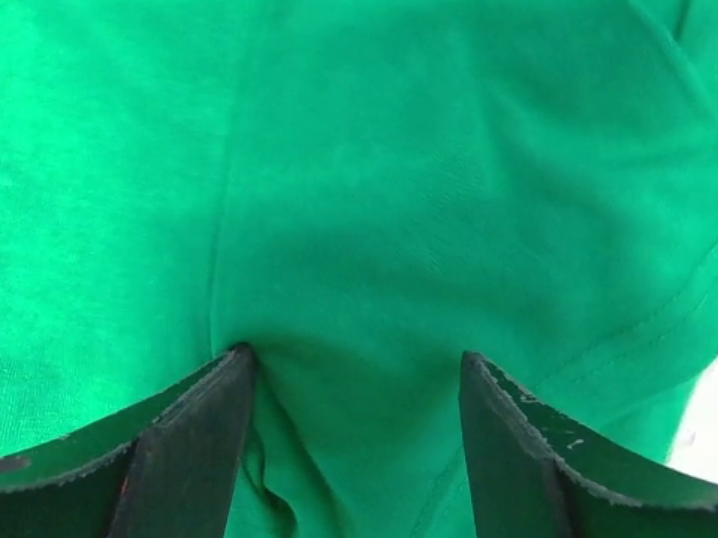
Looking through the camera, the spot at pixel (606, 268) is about 158mm away.
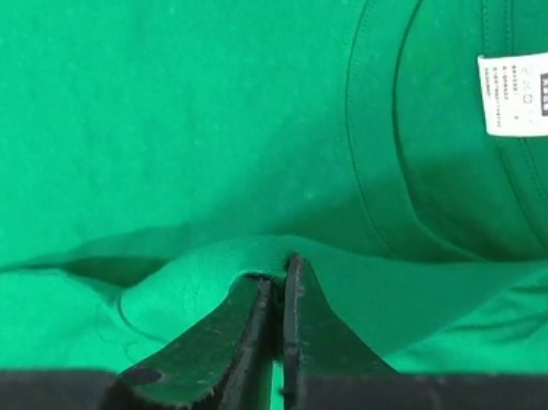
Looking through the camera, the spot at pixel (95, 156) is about 294mm away.
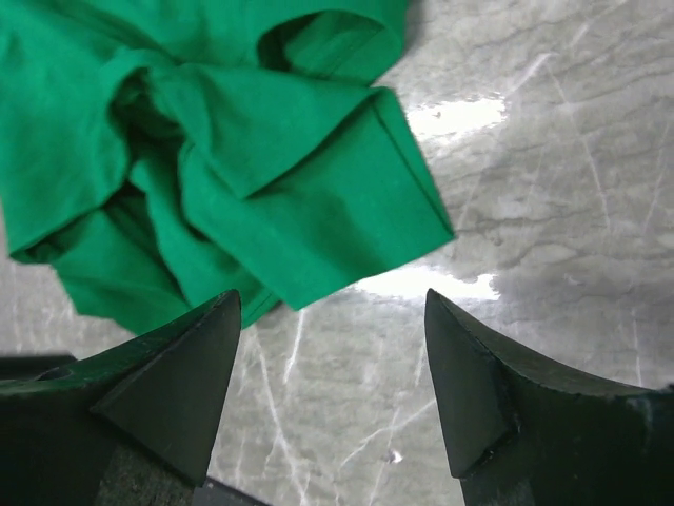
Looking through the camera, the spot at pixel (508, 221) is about 173mm away.
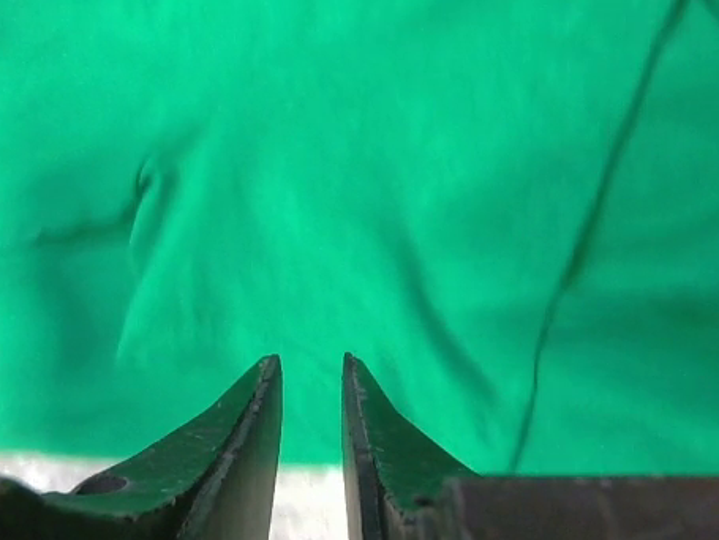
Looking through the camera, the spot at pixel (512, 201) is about 177mm away.
